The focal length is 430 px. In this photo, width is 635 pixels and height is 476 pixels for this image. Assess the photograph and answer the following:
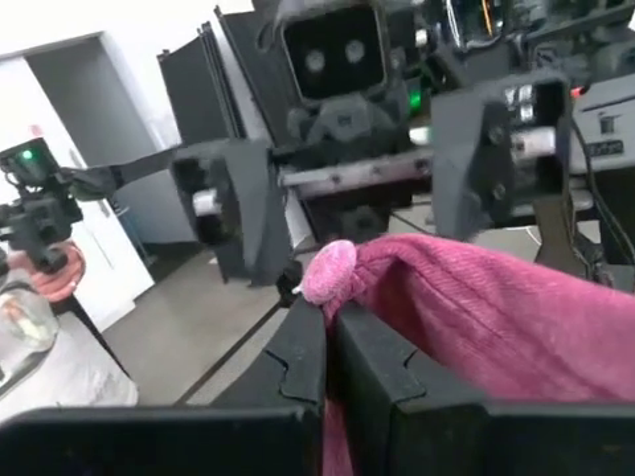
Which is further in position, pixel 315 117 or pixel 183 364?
pixel 183 364

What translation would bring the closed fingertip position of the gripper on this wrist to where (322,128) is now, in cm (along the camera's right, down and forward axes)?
(-0.2, -7.2, 9.9)

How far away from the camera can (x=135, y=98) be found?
372.6 centimetres

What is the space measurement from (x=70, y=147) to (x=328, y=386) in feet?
12.56

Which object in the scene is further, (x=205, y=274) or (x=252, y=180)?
(x=205, y=274)

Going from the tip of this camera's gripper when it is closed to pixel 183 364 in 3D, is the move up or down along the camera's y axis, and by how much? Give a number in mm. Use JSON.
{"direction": "down", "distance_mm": 805}

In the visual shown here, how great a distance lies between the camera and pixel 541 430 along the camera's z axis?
0.04 m

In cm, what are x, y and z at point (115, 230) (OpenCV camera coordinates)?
(-185.2, -6.8, 380.2)

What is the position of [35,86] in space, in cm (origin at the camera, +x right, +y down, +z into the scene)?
(-215.1, -115.4, 309.8)

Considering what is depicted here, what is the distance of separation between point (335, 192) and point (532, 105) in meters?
0.09

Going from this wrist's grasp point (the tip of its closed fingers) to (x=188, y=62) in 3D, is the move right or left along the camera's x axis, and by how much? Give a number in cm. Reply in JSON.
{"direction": "left", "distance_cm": 86.0}

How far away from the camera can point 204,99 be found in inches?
113.26

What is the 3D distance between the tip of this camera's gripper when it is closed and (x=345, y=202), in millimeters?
117

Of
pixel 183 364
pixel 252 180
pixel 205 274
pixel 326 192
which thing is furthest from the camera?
pixel 205 274

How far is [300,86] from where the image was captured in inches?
8.26

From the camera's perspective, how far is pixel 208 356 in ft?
8.90

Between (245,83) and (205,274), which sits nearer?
(245,83)

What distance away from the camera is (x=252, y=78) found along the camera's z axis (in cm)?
283.9

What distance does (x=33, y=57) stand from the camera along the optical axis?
3.16m

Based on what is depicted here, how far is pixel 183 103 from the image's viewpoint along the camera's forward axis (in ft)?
9.71

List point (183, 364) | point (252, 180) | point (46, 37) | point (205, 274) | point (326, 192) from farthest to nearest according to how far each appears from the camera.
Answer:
point (205, 274), point (46, 37), point (183, 364), point (326, 192), point (252, 180)

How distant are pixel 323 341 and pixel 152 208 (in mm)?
4537

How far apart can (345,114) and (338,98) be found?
1.0 cm

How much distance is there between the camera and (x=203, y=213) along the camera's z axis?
0.725ft

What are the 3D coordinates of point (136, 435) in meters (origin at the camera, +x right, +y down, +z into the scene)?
(-0.015, 0.016, 0.034)

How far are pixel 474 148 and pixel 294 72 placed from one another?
0.09m

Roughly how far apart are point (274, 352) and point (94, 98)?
13.675ft
